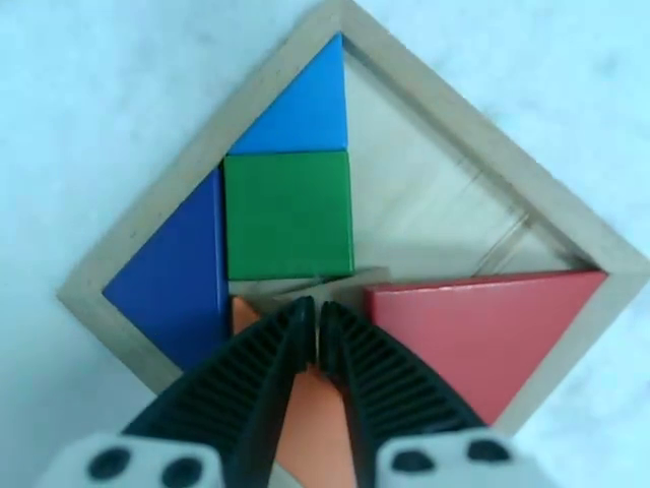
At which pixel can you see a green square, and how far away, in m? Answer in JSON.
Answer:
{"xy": [289, 214], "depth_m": 0.142}

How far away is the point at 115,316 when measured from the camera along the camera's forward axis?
0.145 meters

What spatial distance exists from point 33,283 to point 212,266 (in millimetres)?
62

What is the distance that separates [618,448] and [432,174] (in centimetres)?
10.8

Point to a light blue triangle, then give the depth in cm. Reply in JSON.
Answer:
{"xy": [306, 107], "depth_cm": 14.5}

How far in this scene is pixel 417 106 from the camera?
15.1 cm

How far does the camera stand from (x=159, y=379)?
14.4 centimetres

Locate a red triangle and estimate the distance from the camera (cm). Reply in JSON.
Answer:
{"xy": [488, 329], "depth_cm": 13.5}

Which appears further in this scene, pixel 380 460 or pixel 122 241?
pixel 122 241

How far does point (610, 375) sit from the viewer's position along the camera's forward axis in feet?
0.497

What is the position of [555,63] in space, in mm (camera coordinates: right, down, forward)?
(83, -61, 162)

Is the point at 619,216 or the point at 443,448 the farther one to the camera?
the point at 619,216

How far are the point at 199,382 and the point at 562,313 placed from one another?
10.6 centimetres

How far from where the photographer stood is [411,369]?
0.321 feet

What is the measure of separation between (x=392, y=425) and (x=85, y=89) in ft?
0.469

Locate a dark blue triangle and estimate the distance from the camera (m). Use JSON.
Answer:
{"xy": [174, 280], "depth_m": 0.144}

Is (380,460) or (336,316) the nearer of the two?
(380,460)

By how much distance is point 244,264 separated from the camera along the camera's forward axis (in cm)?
14.1

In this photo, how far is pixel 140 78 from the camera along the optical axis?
15.6 cm

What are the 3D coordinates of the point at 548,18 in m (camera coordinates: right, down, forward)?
(0.081, -0.077, 0.164)

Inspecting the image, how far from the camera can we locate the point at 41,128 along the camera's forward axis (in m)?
0.154
